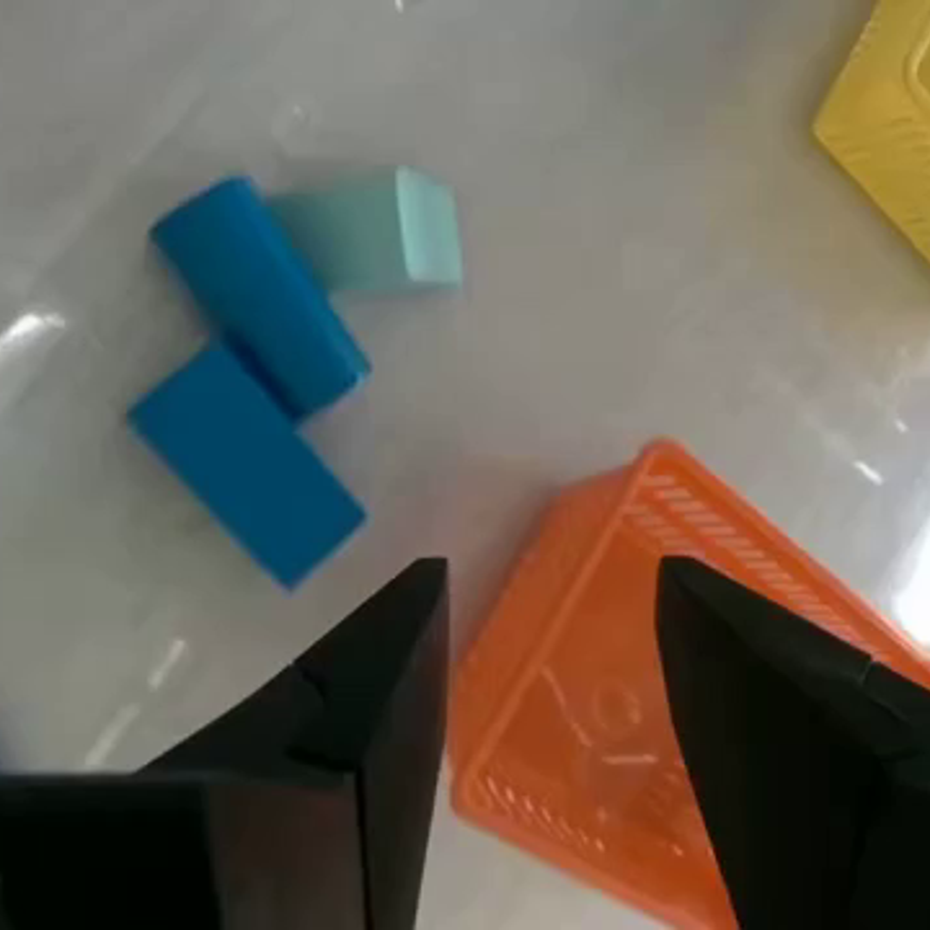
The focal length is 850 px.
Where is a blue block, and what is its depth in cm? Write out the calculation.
Pixel: (207, 417)
Edges: (171, 377), (330, 553)
Apparent span = √((330 − 171)² + (553 − 377)²) = 237 px
Physical span ≈ 5.9 cm
Depth = focal length × physical span ÷ apparent span = 850 × 5.9 ÷ 237 = 21.2 cm
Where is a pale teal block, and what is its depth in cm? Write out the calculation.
Pixel: (370, 223)
Edges: (360, 173), (371, 291)
Apparent span = √((371 − 360)² + (291 − 173)²) = 119 px
Physical span ≈ 3.1 cm
Depth = focal length × physical span ÷ apparent span = 850 × 3.1 ÷ 119 = 22.1 cm
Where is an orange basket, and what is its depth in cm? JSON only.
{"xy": [569, 776], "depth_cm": 28.0}
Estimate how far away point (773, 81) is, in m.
0.311
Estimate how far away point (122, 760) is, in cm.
22.5
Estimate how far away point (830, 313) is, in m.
0.327
